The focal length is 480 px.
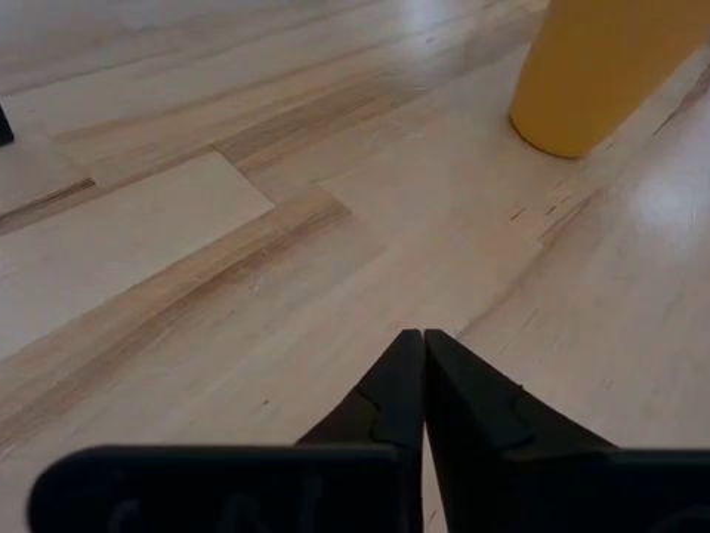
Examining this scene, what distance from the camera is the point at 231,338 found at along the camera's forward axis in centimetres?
17.3

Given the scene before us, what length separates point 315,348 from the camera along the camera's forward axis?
177 mm

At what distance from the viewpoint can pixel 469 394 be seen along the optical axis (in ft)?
0.23

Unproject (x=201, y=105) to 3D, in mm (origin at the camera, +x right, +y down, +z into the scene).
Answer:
(-74, -78, 238)

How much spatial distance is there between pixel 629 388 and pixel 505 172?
12.8 centimetres

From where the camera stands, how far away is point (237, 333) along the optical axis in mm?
174

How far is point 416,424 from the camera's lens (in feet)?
0.21

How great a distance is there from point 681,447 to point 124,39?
32.4 centimetres

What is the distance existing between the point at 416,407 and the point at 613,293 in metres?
0.20

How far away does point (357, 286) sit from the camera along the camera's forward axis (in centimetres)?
19.7

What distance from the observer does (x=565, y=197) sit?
0.26 meters

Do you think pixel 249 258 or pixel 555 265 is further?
pixel 555 265

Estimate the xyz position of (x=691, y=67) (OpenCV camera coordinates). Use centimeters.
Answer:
(30.3, -17.9, 41.2)

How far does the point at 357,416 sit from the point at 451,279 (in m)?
0.15

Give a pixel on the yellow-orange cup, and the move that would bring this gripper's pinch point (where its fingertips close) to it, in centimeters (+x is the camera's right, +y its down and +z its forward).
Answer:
(601, 67), offset (10.4, -11.7, 11.7)

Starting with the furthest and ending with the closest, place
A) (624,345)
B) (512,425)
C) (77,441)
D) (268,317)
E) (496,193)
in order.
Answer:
(496,193)
(624,345)
(268,317)
(77,441)
(512,425)

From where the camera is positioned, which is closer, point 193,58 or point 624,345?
point 624,345

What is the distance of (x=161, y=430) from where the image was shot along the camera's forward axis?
15.1 cm
